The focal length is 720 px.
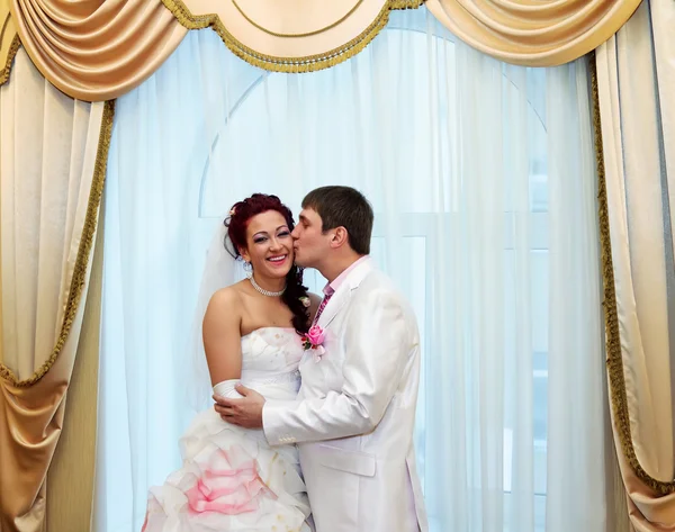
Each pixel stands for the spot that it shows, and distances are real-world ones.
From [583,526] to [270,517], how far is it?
141cm

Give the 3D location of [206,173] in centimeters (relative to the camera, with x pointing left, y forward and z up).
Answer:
(62, 342, 44)

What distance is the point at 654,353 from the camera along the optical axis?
8.94ft

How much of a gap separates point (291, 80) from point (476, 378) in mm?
1526

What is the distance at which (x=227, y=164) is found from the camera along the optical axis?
3.23 meters

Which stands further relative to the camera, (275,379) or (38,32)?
(38,32)

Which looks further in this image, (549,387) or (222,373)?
(549,387)

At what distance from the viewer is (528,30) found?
112 inches

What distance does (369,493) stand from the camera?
2182 mm

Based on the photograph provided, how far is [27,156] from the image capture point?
3.38 m

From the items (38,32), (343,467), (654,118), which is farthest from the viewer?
(38,32)

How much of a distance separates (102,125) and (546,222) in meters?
2.04

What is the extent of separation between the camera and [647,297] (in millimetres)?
2738

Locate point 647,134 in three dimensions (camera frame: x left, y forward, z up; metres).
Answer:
(-1.19, 2.76, 0.50)

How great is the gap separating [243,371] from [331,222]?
63cm

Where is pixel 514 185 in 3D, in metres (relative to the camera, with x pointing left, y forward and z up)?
(-0.74, 3.01, 0.34)

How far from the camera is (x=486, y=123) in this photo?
302 cm

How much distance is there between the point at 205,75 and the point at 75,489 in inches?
79.8

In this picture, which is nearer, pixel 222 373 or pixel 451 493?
pixel 222 373

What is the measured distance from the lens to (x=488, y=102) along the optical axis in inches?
119

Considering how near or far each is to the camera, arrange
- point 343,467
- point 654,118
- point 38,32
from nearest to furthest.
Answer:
1. point 343,467
2. point 654,118
3. point 38,32

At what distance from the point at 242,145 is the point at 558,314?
1.56 metres

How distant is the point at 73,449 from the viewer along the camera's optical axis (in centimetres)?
341
